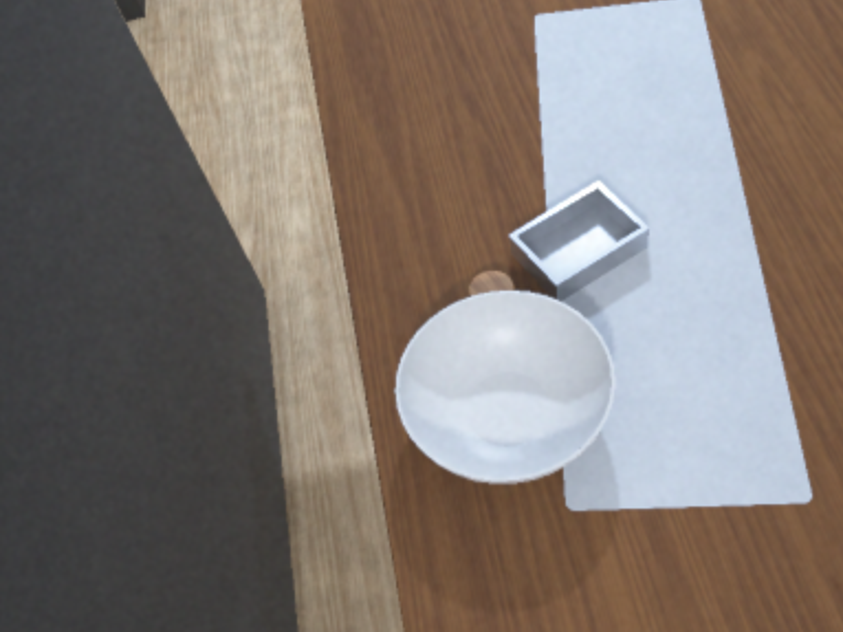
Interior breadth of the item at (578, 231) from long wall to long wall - 71 mm
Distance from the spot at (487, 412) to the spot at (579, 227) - 236 mm
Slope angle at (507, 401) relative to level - 0°
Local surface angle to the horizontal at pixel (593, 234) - 0°
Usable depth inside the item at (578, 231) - 26 mm
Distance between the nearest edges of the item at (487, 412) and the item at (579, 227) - 39 mm
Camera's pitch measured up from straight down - 36°
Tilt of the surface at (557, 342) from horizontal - 47°
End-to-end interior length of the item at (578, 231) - 103 mm
